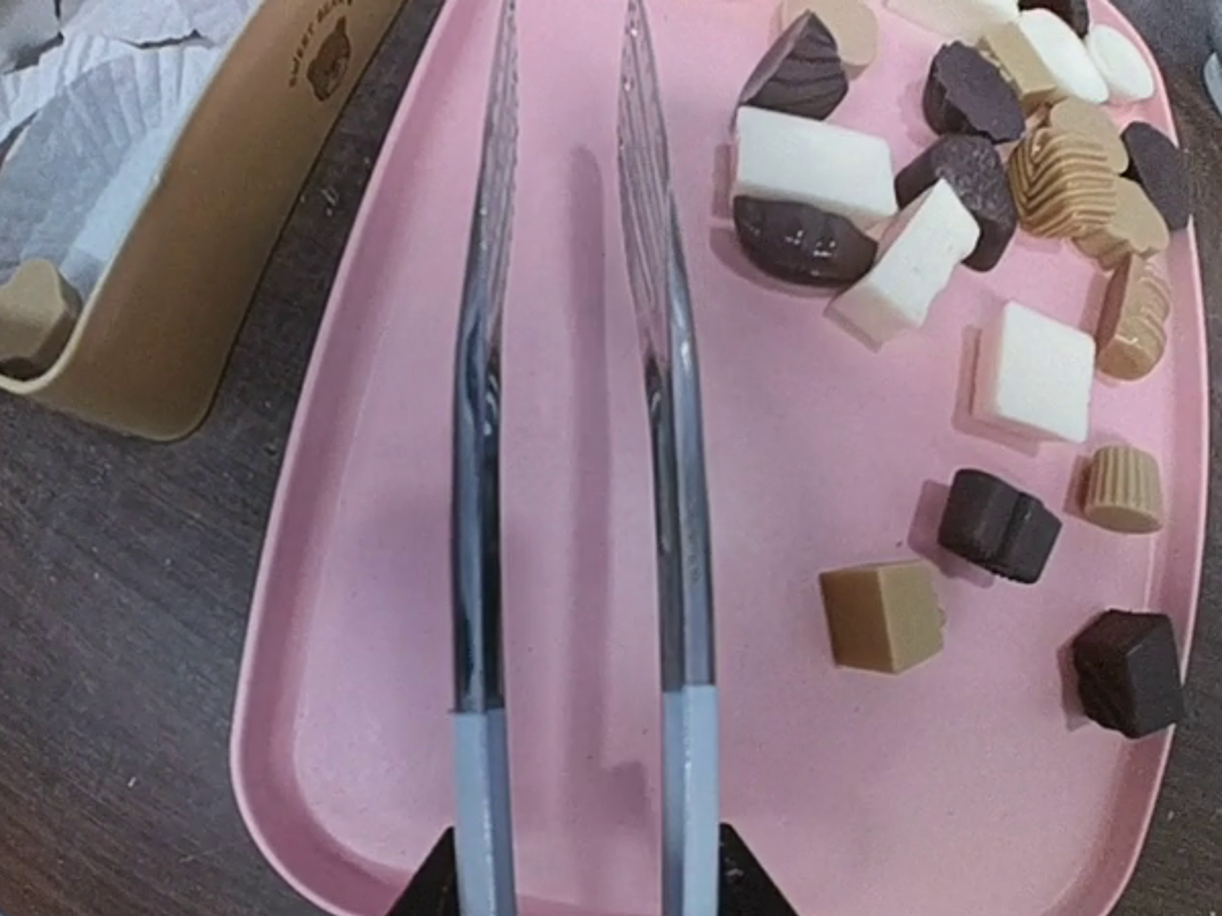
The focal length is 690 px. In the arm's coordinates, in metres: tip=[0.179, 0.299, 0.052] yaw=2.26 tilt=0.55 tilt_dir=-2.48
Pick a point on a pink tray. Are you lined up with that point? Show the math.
Pink tray: pixel (939, 815)
Spot straight below the gripper: (586, 778)
Gap right in the picture ~ 0.082 m
Gap up in the picture ~ -0.018 m
Picture right, in the arm's axes = (cos(yaw), sin(yaw)) = (cos(2.26), sin(2.26)) = (-0.636, 0.772)
Picture up, in the arm's axes = (-sin(yaw), cos(yaw)) = (-0.772, -0.636)
Move = gap right * picture right + gap up * picture up = 0.082 * (-0.636, 0.772) + (-0.018) * (-0.772, -0.636) = (-0.038, 0.075) m
New position = tip + move = (0.179, 0.299) + (-0.038, 0.075) = (0.141, 0.374) m
Length of the move = sqrt((-0.038)**2 + 0.075**2) = 0.084 m
Lined up (within 0.02 m)? 0.084 >= 0.02, so no
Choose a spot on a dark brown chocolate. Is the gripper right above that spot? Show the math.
Dark brown chocolate: pixel (798, 243)
Spot straight below the gripper: (586, 778)
Gap right in the picture ~ 0.045 m
Gap up in the picture ~ 0.107 m
Picture right, in the arm's axes = (cos(yaw), sin(yaw)) = (cos(2.26), sin(2.26)) = (-0.636, 0.772)
Picture up, in the arm's axes = (-sin(yaw), cos(yaw)) = (-0.772, -0.636)
Move = gap right * picture right + gap up * picture up = 0.045 * (-0.636, 0.772) + 0.107 * (-0.772, -0.636) = (-0.111, -0.033) m
New position = tip + move = (0.179, 0.299) + (-0.111, -0.033) = (0.068, 0.266) m
Length of the move = sqrt((-0.111)**2 + (-0.033)**2) = 0.116 m
Lined up (within 0.02 m)? 0.116 >= 0.02, so no
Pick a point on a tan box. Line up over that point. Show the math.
Tan box: pixel (141, 368)
Spot straight below the gripper: (586, 778)
Gap right in the picture ~ -0.082 m
Gap up in the picture ~ 0.079 m
Picture right, in the arm's axes = (cos(yaw), sin(yaw)) = (cos(2.26), sin(2.26)) = (-0.636, 0.772)
Picture up, in the arm's axes = (-sin(yaw), cos(yaw)) = (-0.772, -0.636)
Move = gap right * picture right + gap up * picture up = -0.082 * (-0.636, 0.772) + 0.079 * (-0.772, -0.636) = (-0.009, -0.114) m
New position = tip + move = (0.179, 0.299) + (-0.009, -0.114) = (0.170, 0.185) m
Length of the move = sqrt((-0.009)**2 + (-0.114)**2) = 0.114 m
Lined up before the move (within 0.02 m)? 0.114 >= 0.02, so no
